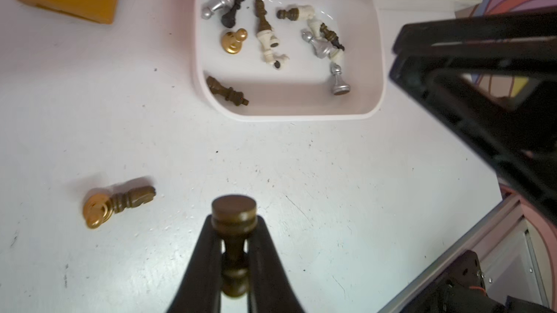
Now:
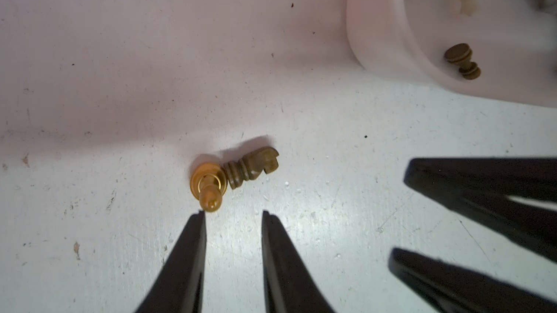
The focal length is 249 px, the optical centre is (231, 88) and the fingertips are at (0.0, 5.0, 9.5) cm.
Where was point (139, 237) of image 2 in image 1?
[42, 263]
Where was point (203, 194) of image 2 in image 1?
[89, 217]
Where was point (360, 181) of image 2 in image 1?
[216, 182]
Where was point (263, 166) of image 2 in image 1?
[143, 199]
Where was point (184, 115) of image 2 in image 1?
[75, 161]
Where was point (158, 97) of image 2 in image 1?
[51, 151]
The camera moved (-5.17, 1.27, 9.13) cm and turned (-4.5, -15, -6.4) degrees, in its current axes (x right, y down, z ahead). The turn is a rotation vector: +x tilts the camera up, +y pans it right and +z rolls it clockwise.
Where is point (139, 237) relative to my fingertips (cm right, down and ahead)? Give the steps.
In image 1: (42, 263)
Lens distortion: small, but non-square pixels can throw off triangulation
Depth by eye ~ 16.6 cm
Right of the camera ~ -6.1 cm
Down from the camera ~ 9.3 cm
Offset = (right, down, depth) - fingertips = (-6.1, 9.3, 16.6) - (0.0, 5.0, 9.5) = (-6.1, 4.3, 7.1) cm
Would the fingertips close on that exact spot? no
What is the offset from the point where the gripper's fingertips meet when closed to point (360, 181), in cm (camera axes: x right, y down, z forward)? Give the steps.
In image 1: (216, 182)
Lens distortion: small
Corrected for the turn = (216, 182) rotated by (4.5, 15, 6.4) degrees = (272, 163)
Disparity in x = 272 - 360 = -88 px
Pixels from centre = 272 - 231 = 41 px
Depth = (focal length * move right - pixels from centre * move ahead) / disparity = (249 * (-5.17) - 41 * 9.13) / (-88) = (-1287.33 - 374.33) / (-88) = -1661.66 / (-88) = 18.9 cm
Right of the camera ~ 9.8 cm
Down from the camera ~ 6.6 cm
Offset = (right, down, depth) - fingertips = (9.8, 6.6, 18.9) - (0.0, 5.0, 9.5) = (9.8, 1.6, 9.4) cm
Would the fingertips close on that exact spot? no
